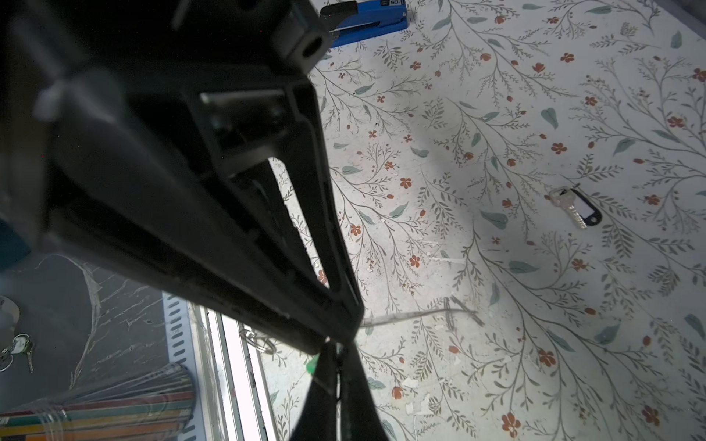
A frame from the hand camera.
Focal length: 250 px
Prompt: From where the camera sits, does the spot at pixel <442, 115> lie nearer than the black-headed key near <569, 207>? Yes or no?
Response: no

